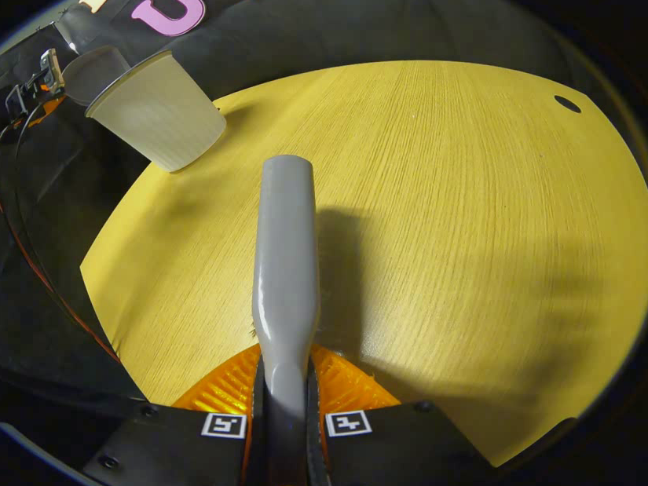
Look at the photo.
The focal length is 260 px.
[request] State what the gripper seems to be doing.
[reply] Holding a grey handle-like object
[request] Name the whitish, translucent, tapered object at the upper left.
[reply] A plastic cup
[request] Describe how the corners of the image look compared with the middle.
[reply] Darker, with vignetting
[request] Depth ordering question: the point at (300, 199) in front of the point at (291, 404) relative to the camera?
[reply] No
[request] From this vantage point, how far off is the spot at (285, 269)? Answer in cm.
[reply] Around 11.3 centimeters
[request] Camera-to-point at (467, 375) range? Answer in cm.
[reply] Around 12.2 centimeters
